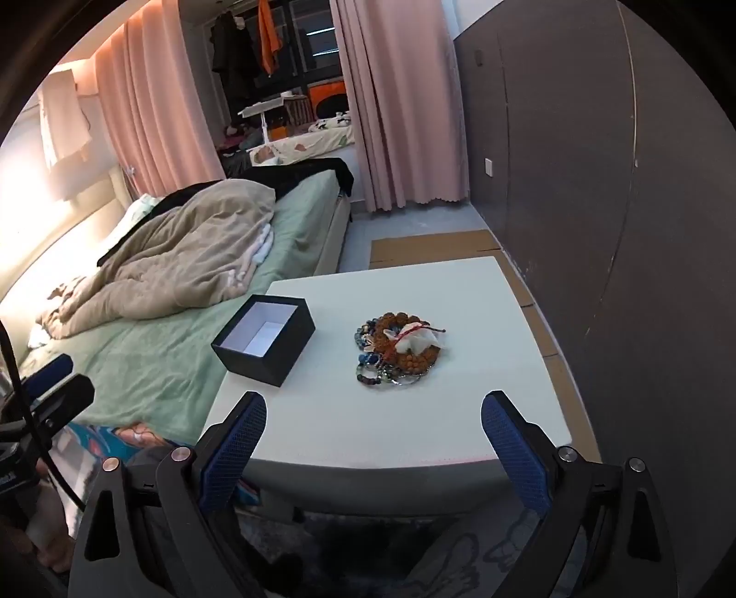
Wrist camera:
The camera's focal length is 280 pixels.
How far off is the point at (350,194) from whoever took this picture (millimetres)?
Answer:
1571 mm
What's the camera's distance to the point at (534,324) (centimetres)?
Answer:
91.3 cm
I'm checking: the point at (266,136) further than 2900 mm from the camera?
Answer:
no
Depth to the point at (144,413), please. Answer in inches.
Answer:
13.2 in
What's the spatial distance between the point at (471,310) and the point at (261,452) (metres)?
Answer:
0.338 m
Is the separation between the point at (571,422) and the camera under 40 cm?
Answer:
no
